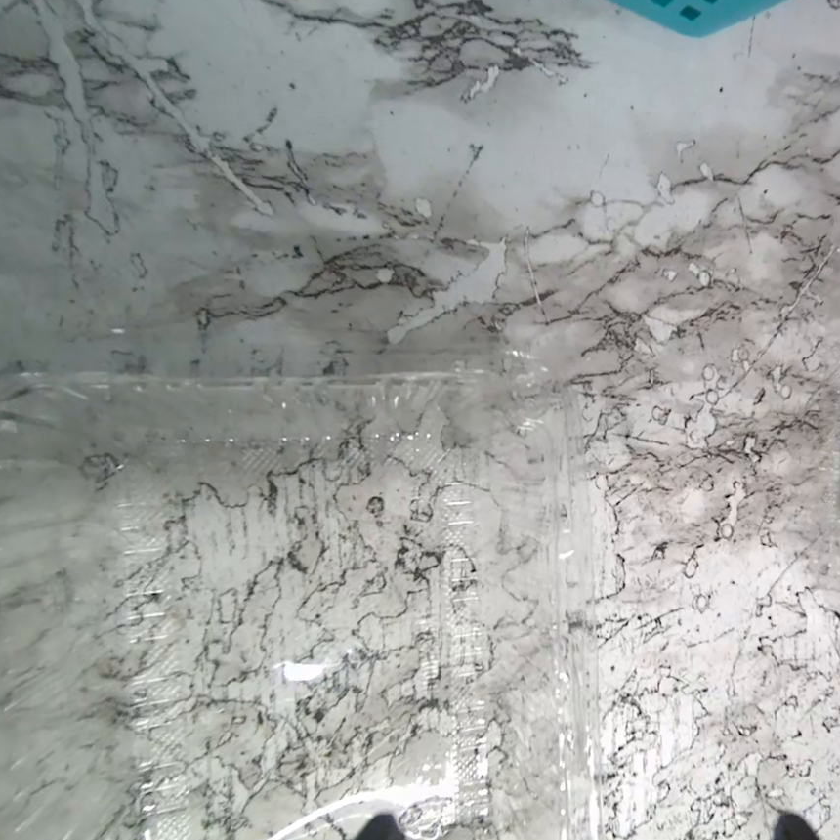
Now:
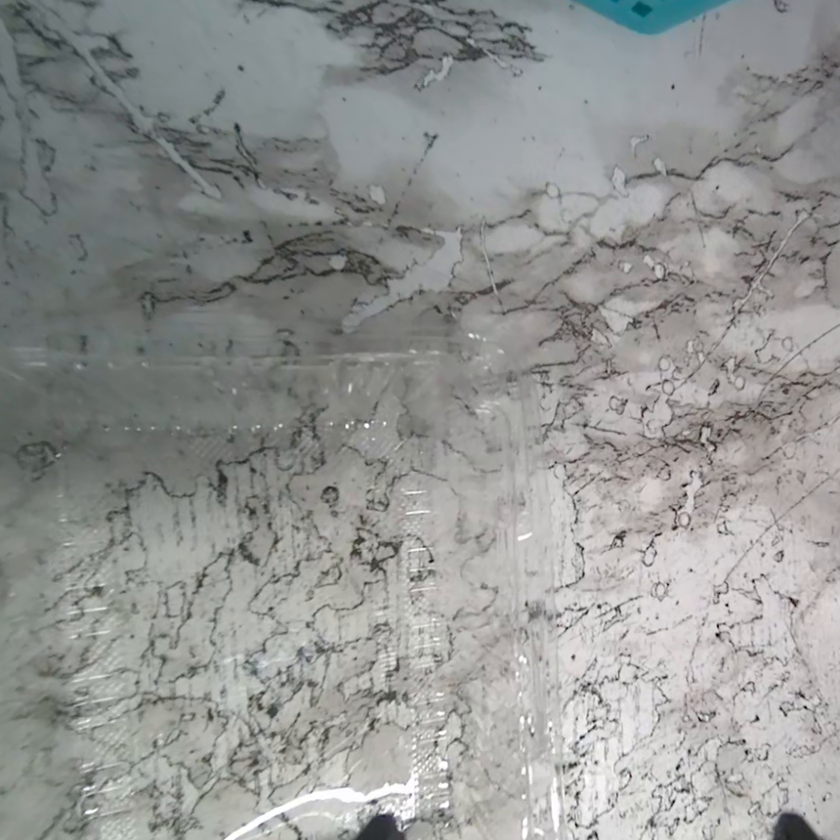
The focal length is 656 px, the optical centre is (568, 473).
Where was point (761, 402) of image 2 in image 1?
[808, 412]
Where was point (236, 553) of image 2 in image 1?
[285, 561]
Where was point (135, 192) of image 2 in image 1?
[191, 211]
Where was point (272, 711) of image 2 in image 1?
[318, 716]
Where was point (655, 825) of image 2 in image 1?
[694, 839]
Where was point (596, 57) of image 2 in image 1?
[642, 62]
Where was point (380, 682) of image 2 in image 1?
[422, 689]
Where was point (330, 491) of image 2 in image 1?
[376, 502]
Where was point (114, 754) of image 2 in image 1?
[170, 754]
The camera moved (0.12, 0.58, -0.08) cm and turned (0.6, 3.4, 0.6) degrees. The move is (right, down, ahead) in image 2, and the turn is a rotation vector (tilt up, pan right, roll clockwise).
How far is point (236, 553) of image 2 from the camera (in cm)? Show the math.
Same point in image 1: (285, 561)
Lens distortion: small
Corrected for the turn = (285, 561) rotated by (-0.6, -3.4, -0.6) degrees = (238, 574)
Disparity in y = 574 - 553 = 21 px
Pixels from centre = 574 - 473 = 101 px
Depth = (focal length * move down - pixels from centre * move ahead) / disparity = (656 * 0.58 - 101 * (-0.08)) / 21 = (380.48 - (-8.08)) / 21 = 388.56 / 21 = 18.5 cm
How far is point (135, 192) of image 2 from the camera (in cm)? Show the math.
Same point in image 1: (191, 211)
Lens distortion: small, but non-square pixels can throw off triangulation
Depth: about 17.3 cm
